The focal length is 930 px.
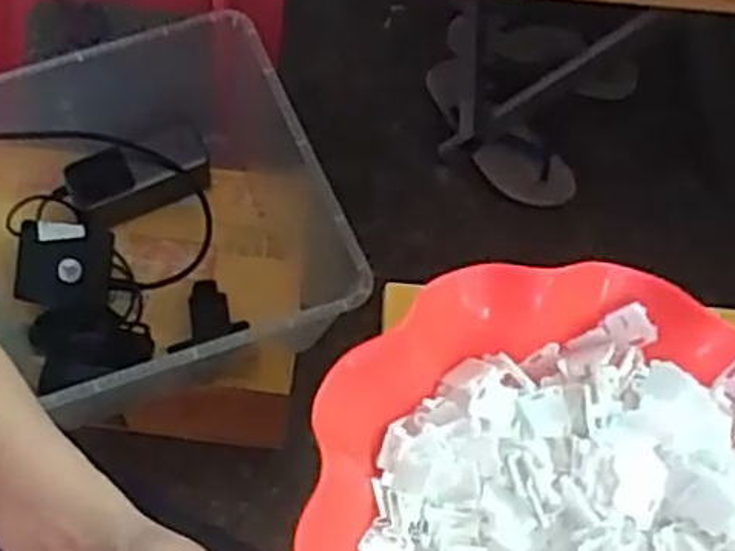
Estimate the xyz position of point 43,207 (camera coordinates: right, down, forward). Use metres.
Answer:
(-0.304, -0.064, 0.853)

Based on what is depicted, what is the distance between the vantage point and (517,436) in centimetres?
42.8

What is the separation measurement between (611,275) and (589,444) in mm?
81

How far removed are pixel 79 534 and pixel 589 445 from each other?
0.750 ft

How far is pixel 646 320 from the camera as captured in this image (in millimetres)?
447

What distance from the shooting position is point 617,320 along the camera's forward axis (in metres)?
0.449

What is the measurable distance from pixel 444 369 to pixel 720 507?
130mm

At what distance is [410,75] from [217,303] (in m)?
0.645

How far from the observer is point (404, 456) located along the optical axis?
0.424m

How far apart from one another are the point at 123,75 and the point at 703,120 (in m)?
0.741

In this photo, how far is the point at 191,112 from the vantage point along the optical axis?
92.0 centimetres

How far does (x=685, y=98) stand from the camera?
1237mm

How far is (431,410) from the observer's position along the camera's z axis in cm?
43.6

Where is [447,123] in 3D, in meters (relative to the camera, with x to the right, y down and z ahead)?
(0.096, -0.188, 1.211)

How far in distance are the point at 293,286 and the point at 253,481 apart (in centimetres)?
27.4

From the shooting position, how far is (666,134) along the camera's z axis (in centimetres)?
126.9

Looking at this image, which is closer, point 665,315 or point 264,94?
point 665,315

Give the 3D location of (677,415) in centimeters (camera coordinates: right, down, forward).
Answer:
(13.4, 6.2, 42.9)

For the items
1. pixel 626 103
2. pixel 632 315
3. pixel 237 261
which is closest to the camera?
pixel 632 315

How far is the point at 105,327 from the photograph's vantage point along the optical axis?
812mm

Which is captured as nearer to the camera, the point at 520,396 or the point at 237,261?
the point at 520,396

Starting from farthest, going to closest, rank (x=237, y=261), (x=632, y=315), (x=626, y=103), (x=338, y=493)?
(x=626, y=103), (x=237, y=261), (x=632, y=315), (x=338, y=493)

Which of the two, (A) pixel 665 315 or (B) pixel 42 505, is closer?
(B) pixel 42 505
